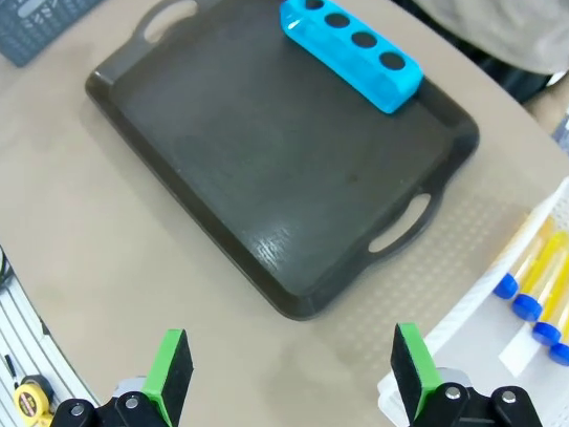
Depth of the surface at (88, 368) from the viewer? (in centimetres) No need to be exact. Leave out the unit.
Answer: 35
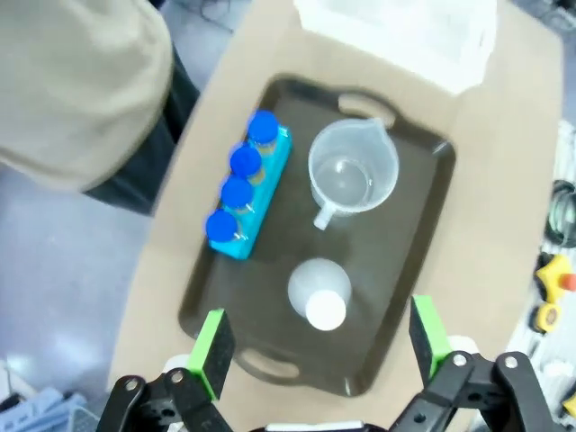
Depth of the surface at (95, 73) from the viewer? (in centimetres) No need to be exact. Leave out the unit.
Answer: 35
